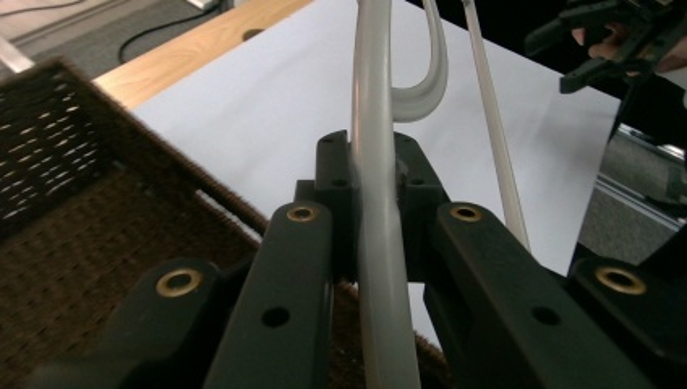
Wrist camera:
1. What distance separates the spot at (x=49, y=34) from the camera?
136.2 centimetres
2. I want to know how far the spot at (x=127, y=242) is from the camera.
31.8 centimetres
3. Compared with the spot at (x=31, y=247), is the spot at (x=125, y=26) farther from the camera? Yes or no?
yes
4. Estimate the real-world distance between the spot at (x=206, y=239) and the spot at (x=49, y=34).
160.1 centimetres
